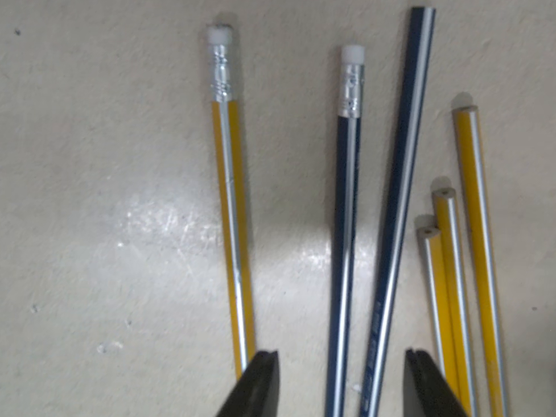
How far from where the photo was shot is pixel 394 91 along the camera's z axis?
0.105m

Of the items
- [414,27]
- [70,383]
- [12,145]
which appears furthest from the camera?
[70,383]

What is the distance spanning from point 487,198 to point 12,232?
142 mm

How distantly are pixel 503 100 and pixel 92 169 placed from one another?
0.121 meters

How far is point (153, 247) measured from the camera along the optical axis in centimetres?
12.7

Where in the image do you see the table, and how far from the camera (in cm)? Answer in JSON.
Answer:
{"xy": [22, 177], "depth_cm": 12.1}

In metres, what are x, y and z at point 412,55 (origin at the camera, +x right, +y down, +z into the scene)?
(0.037, -0.040, 0.098)

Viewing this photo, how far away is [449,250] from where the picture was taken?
120 millimetres

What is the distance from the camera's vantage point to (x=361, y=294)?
130 millimetres

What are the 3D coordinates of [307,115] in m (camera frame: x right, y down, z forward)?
(0.009, -0.025, 0.109)

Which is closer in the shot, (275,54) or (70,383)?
(275,54)

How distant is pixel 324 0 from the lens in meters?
0.097

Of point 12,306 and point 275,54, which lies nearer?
point 275,54

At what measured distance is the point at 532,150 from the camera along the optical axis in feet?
0.355

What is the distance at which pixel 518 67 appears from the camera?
0.326 feet

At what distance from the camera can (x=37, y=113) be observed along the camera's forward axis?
0.114 meters

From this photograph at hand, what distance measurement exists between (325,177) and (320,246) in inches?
0.84
